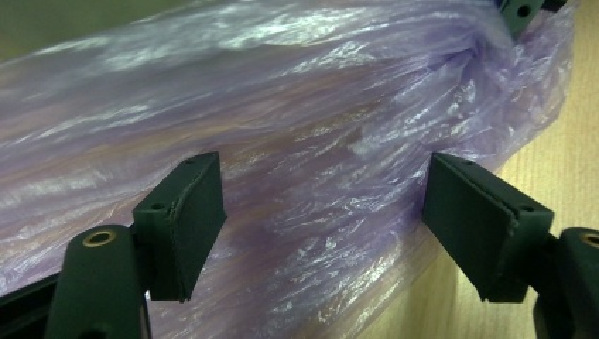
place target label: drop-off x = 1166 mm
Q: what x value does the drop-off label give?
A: 1166 mm
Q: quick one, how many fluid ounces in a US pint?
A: There are 16 US fluid ounces in a US pint.
Q: Which is the far one, pixel x=205, y=34 or the bag at x=283, y=106? Tell me briefly.
A: The more distant is pixel x=205, y=34.
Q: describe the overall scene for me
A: A crinkled, see-through purple plastic sheet or bag fills most of the view, lying over a light wood-look surface. Dark gripper fingers come in from the lower left and lower right, and another dark part shows at the top right.
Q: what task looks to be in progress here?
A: handling a thin plastic bag or sheet
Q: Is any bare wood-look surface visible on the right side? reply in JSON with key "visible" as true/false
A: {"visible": true}
